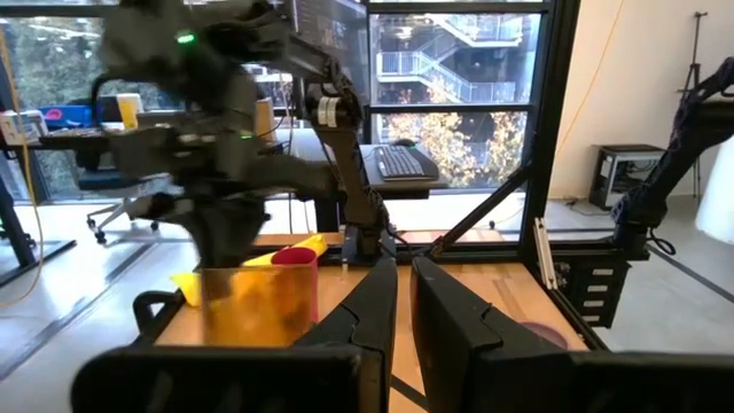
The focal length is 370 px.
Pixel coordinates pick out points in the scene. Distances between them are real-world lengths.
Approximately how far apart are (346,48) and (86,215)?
3.492 meters

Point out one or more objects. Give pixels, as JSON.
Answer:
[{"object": "amber tumbler", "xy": [255, 304]}, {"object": "red cup", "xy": [296, 257]}]

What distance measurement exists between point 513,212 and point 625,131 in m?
3.304

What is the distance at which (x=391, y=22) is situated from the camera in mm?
3170

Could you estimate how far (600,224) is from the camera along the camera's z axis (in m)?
3.171

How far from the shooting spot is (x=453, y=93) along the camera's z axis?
11.064 feet

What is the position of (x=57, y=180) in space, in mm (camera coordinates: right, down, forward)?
(-3014, -288, 3545)

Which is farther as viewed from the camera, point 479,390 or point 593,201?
point 593,201

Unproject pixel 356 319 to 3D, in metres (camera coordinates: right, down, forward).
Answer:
(-0.003, 0.020, 0.067)

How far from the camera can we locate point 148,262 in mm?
2759

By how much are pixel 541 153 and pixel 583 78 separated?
10.171 feet

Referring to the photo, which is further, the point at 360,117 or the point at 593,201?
the point at 593,201

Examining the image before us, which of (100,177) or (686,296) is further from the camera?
(100,177)

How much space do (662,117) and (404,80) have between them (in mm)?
2392

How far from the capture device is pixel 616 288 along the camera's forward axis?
2.832 feet

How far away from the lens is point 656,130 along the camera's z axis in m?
3.405

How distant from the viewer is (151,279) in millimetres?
2534

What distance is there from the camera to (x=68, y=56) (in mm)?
3088
